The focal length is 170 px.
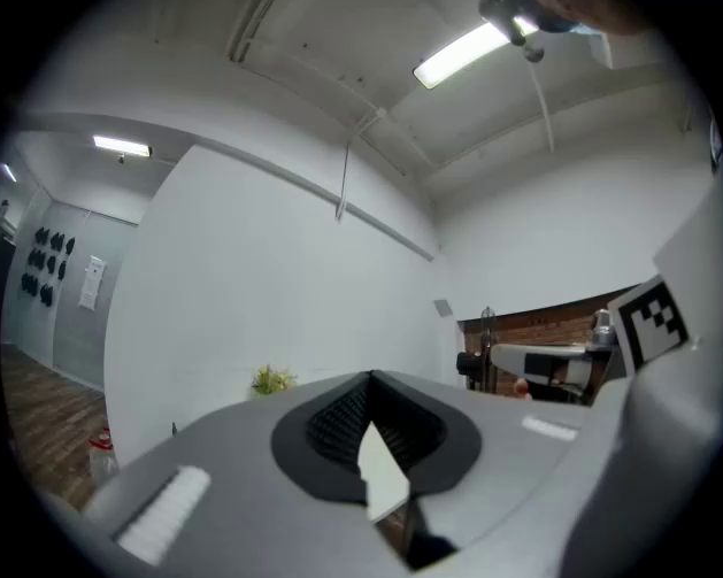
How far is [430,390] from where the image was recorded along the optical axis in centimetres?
8.2

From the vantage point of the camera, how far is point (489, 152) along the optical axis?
1.334 metres

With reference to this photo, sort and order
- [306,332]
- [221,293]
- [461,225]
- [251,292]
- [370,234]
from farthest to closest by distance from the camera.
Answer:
[461,225]
[370,234]
[306,332]
[251,292]
[221,293]

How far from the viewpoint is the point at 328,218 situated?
1060mm

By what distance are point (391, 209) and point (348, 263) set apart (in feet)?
2.442

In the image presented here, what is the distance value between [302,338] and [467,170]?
7.819ft

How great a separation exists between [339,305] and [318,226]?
48.8cm

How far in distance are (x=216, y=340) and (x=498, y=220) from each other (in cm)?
236.5

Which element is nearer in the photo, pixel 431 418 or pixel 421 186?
pixel 431 418

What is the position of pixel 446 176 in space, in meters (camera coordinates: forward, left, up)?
(1.756, -1.024, 1.363)

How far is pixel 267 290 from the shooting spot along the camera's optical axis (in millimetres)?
744

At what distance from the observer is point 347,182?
1.177m

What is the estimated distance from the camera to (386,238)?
141.5 centimetres

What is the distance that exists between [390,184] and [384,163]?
300 mm

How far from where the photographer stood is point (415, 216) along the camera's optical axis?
173.9cm

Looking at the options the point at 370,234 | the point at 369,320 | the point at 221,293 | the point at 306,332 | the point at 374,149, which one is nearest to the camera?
the point at 221,293

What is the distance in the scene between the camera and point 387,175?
62.50 inches

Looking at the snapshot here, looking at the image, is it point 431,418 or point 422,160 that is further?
point 422,160

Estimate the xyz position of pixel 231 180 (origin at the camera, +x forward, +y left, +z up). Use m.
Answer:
(0.697, 0.681, 0.569)

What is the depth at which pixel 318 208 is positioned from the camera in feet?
3.367

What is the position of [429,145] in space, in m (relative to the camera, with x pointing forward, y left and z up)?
(1.499, -0.736, 1.568)

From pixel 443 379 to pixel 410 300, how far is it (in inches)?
35.03
